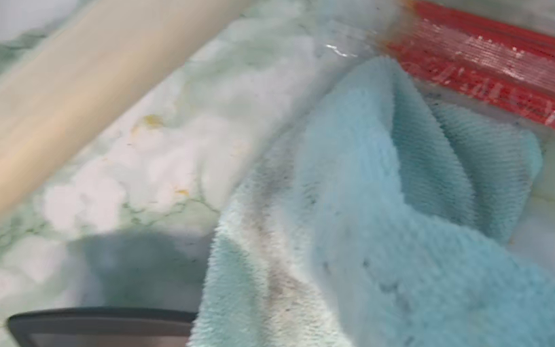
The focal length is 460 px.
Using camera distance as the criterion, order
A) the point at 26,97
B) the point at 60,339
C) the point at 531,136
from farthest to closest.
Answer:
the point at 60,339 > the point at 531,136 > the point at 26,97

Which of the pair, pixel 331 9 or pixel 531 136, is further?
pixel 331 9

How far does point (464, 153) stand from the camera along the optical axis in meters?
0.206

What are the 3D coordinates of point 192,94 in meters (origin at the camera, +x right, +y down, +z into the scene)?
(-0.046, -0.041, 0.255)

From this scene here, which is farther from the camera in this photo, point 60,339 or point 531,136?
point 60,339

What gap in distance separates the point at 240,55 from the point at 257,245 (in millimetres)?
99

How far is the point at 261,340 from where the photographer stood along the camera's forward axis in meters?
0.207

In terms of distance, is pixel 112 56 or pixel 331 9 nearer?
pixel 112 56

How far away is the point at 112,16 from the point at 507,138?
0.167m

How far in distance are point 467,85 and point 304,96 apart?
78 millimetres

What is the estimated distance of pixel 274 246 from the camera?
203mm

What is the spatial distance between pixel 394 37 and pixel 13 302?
0.267m

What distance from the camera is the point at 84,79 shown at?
0.476 ft

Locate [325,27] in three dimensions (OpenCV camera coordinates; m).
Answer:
(0.026, -0.070, 0.235)

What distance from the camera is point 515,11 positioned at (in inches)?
8.21

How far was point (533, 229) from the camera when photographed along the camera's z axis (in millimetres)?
201

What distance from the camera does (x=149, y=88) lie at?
156 mm

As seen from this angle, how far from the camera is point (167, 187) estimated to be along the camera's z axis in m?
0.258

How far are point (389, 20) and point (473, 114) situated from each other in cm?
6.0

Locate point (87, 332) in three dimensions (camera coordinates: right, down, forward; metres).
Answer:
(-0.092, 0.072, 0.223)

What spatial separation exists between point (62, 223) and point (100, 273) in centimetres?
3.9

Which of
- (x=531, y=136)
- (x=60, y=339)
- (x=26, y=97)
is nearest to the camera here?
(x=26, y=97)

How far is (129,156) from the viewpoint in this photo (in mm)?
266
